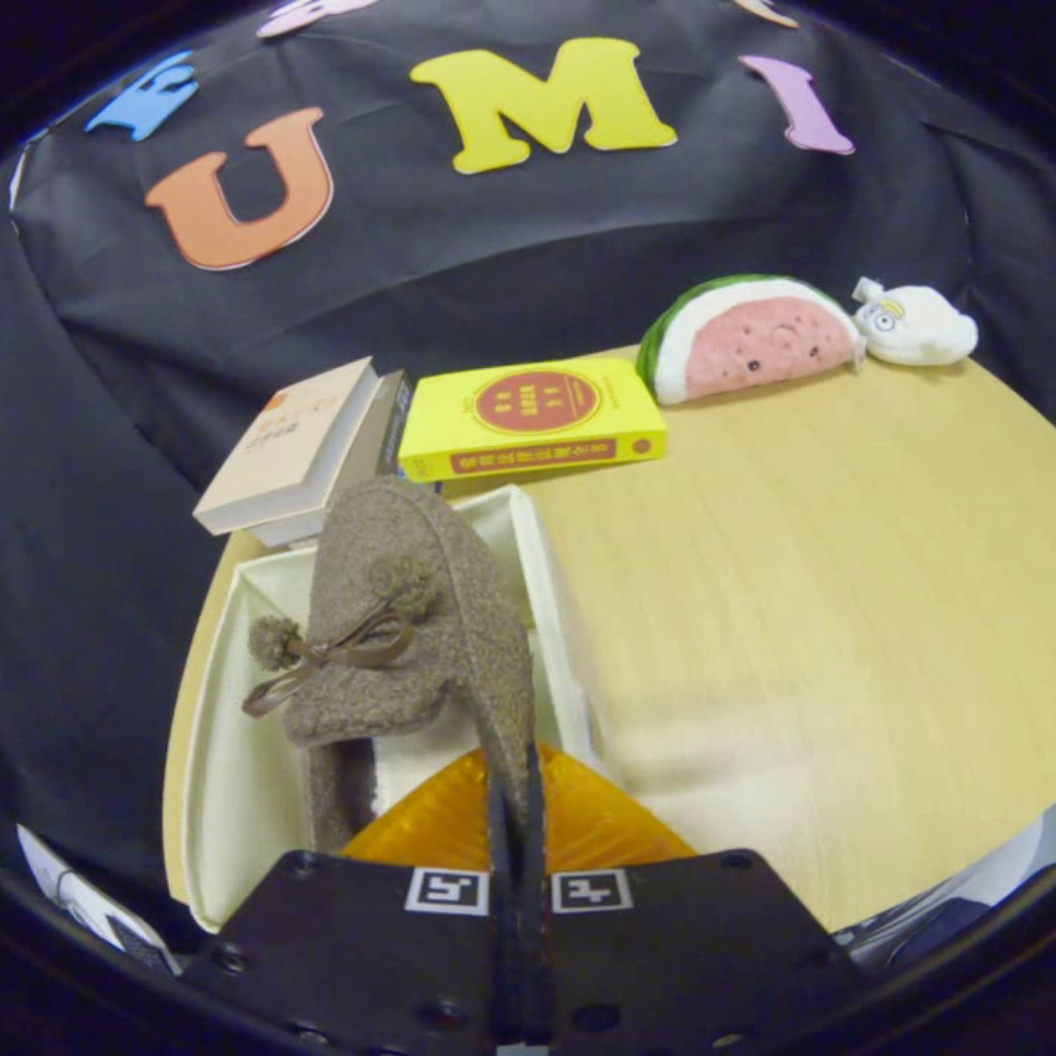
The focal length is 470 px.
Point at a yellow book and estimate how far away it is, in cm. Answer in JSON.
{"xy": [536, 415], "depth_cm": 46.5}
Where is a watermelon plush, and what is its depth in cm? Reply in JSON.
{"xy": [750, 332], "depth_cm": 43.6}
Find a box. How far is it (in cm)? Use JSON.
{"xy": [242, 797], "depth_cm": 17.2}
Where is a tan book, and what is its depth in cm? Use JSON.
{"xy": [275, 478], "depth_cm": 40.0}
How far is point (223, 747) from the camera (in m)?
0.180
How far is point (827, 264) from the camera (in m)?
0.617
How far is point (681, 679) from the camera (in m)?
0.293
